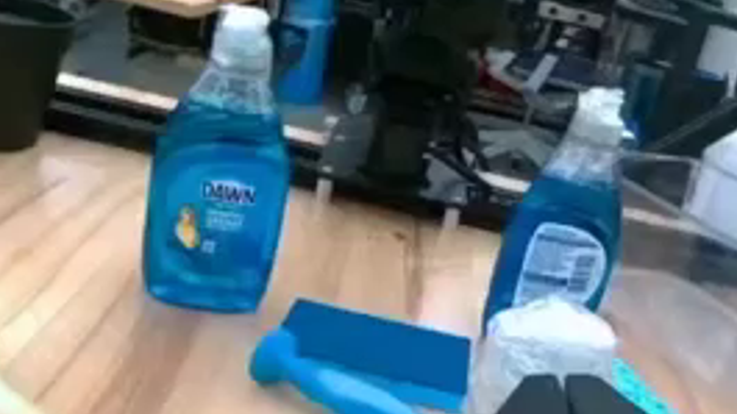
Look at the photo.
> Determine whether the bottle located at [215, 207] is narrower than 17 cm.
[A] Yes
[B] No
A
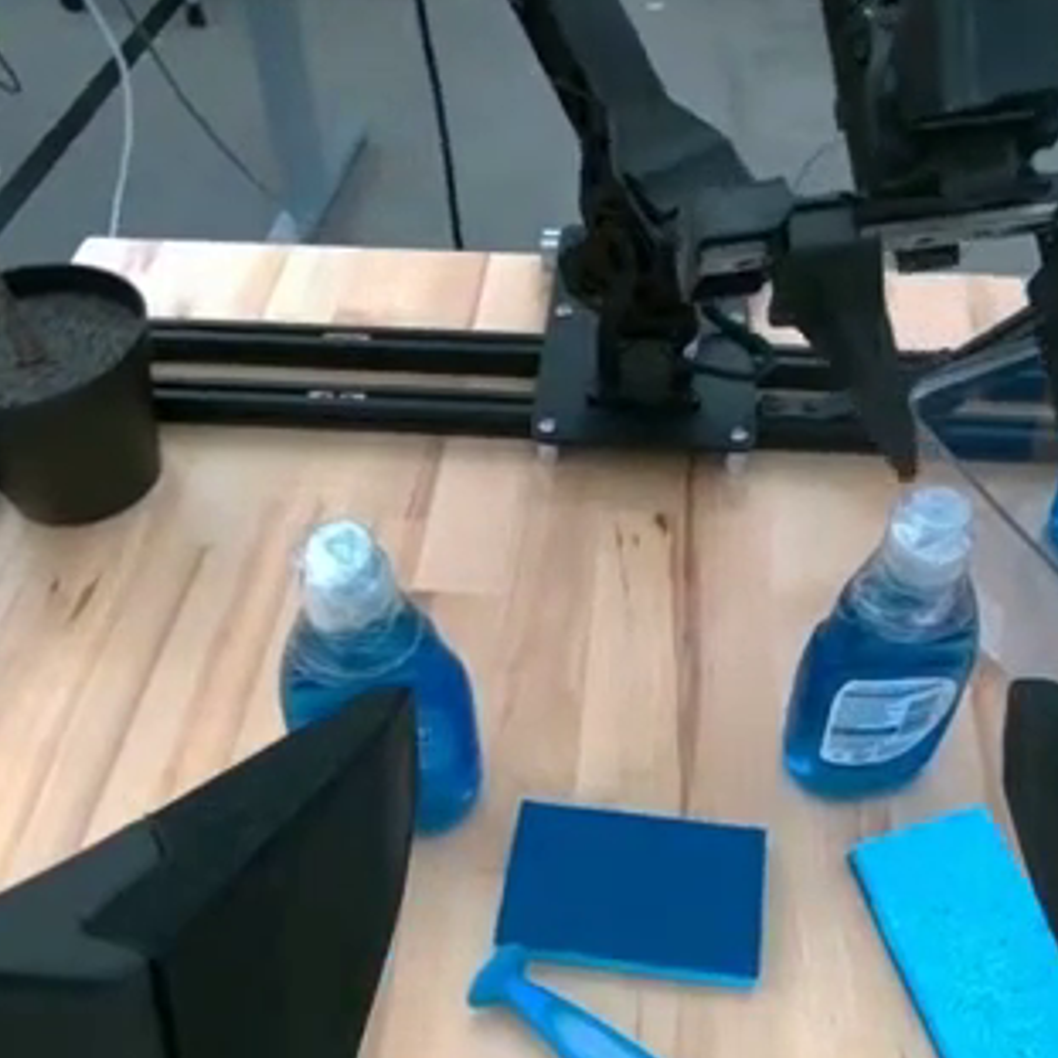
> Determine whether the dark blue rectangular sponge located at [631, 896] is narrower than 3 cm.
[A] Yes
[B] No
B
